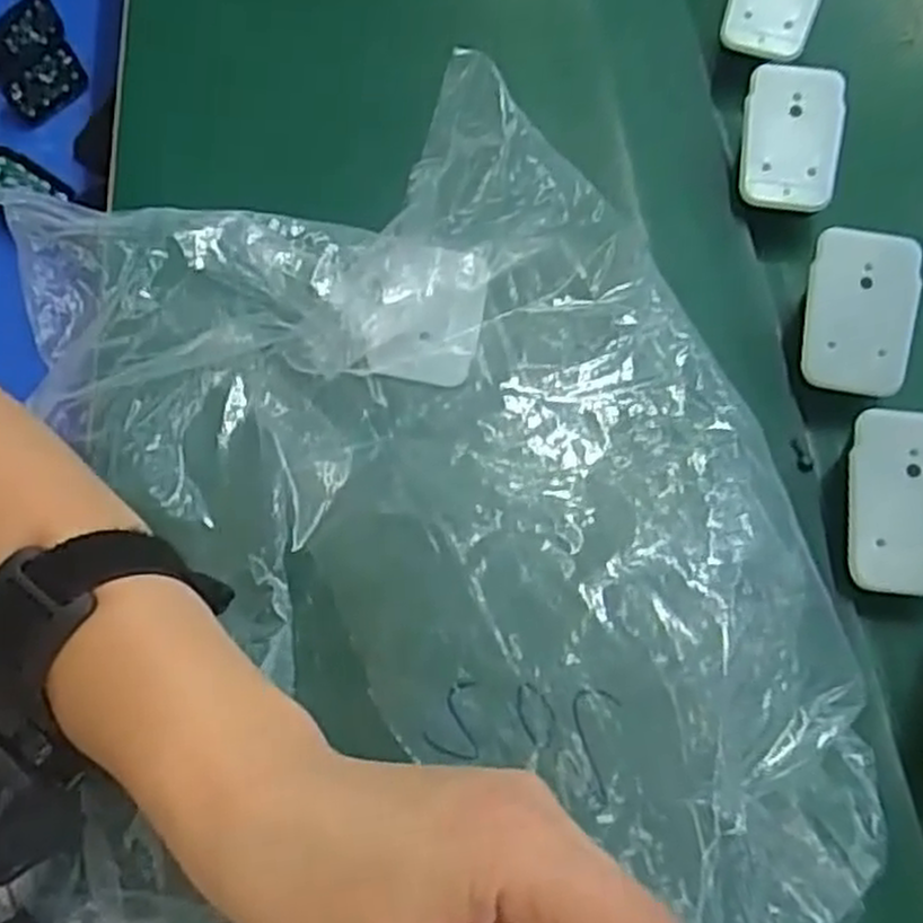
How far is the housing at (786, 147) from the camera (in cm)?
41.4
